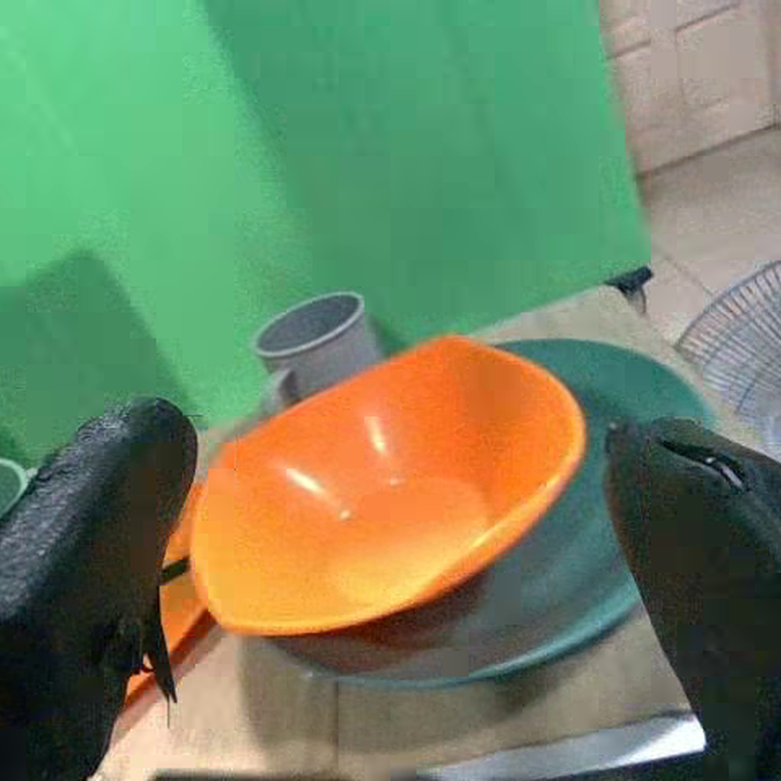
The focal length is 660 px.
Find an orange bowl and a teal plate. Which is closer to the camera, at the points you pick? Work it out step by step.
Orange bowl: pixel (376, 495), depth: about 36.4 cm
Teal plate: pixel (560, 589), depth: about 26.2 cm
Depths: 26.2 < 36.4
Answer: teal plate
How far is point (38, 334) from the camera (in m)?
0.537
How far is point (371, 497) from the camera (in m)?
0.366
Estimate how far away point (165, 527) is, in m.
0.088
